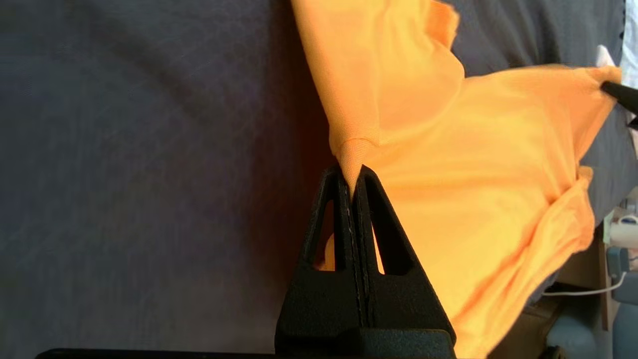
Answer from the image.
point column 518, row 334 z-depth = 130 centimeters
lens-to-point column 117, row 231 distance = 12 centimeters
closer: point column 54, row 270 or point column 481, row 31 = point column 54, row 270
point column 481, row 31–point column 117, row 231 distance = 35 centimeters
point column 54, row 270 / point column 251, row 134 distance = 9 centimeters
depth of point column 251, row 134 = 15 centimeters
